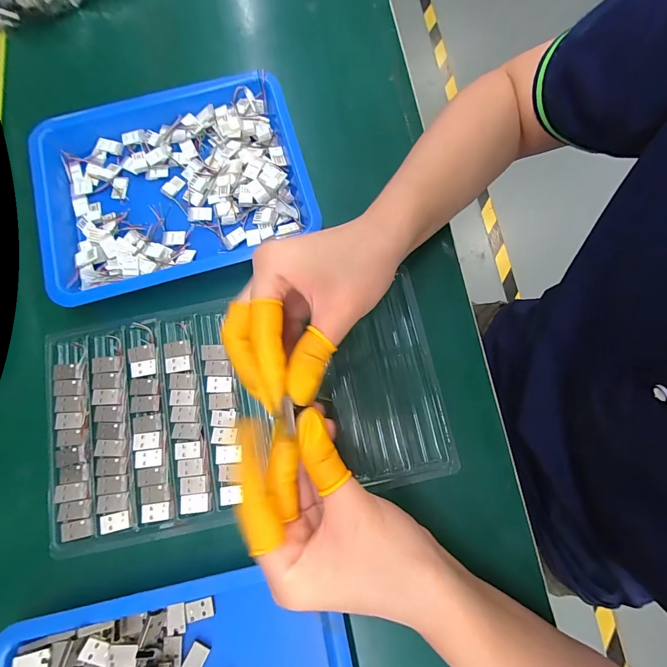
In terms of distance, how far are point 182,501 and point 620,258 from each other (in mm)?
348

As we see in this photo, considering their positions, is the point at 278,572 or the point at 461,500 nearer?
the point at 278,572

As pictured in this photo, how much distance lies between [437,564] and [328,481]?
0.07 m

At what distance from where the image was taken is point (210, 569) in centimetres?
22.7

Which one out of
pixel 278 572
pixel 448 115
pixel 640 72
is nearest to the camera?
pixel 278 572

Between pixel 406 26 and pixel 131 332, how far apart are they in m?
1.62

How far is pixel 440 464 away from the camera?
253 mm

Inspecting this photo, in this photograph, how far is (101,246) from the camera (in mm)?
289

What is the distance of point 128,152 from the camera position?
31.3 centimetres

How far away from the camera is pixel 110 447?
0.840ft

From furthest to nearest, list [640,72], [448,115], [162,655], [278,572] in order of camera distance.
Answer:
1. [448,115]
2. [162,655]
3. [640,72]
4. [278,572]

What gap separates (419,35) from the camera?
4.331 feet

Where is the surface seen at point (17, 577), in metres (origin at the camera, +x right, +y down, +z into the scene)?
(-0.219, 0.169, 0.243)

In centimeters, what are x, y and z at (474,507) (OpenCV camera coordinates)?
(10.5, 13.0, 26.3)

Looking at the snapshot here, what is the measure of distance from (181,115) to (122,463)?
0.978 ft

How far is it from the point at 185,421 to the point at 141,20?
445 mm

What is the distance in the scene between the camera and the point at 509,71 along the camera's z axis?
0.937 feet

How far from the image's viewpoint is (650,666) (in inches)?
14.09

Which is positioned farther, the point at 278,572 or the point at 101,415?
the point at 101,415

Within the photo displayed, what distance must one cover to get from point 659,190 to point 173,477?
365 mm

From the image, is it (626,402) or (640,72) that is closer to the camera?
(640,72)

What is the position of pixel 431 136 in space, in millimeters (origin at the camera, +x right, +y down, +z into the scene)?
(72, -144, 257)

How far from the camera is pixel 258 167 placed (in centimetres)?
30.1
